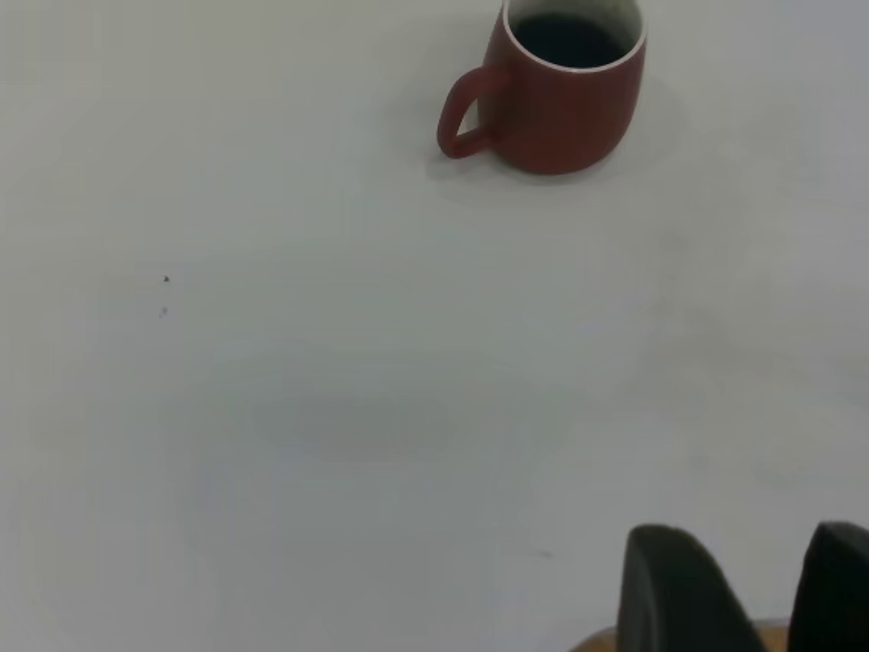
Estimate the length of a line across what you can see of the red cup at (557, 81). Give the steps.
Real size ~ 9.4 cm
Endpoints: (480, 67), (636, 96)
Apparent size = sqrt((636 - 480)**2 + (96 - 67)**2) = 159 px
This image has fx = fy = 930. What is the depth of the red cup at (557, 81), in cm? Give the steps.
Distance = focal length * real size / apparent size = 930 * 9.4 / 159 = 55.0 cm
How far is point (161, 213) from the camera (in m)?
0.572
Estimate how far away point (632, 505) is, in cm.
48.6
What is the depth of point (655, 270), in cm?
55.1
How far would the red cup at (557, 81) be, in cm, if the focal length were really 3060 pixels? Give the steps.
Distance = focal length * real size / apparent size = 3060 * 9.4 / 159 = 180.9 cm
